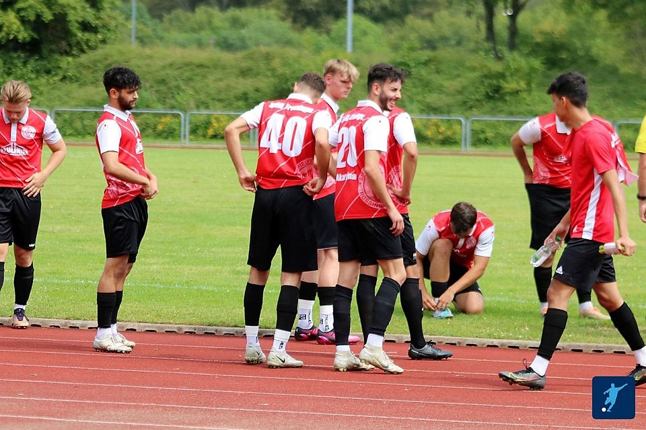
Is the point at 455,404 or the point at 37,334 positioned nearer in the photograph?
the point at 455,404

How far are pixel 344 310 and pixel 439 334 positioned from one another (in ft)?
10.7

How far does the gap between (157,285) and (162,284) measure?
24cm

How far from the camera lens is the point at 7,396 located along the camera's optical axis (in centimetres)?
1207

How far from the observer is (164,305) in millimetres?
20047

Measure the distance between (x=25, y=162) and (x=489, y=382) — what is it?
496cm

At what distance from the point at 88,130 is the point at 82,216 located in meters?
39.1

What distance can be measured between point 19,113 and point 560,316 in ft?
17.5

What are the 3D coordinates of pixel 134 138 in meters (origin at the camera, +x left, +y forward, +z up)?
(1.39, 15.52, 0.56)

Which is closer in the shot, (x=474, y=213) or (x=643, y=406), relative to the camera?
(x=643, y=406)

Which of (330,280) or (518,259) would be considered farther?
(518,259)

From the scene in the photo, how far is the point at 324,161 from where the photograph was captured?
1444 centimetres

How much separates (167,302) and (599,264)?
7.95m

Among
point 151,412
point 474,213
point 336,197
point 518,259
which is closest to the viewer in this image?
point 151,412

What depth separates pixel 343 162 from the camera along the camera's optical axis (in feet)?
47.6

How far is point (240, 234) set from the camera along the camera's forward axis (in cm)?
3170

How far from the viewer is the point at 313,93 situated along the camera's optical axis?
14906 mm

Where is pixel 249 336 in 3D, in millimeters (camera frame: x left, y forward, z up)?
(522, 14891, -860)

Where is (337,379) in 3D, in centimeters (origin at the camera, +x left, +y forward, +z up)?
(-10, 1384, -109)

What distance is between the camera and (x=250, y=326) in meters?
14.9

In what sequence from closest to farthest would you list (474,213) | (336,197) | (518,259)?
(336,197), (474,213), (518,259)

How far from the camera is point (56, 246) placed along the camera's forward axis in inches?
1113

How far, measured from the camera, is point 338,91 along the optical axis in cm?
1681
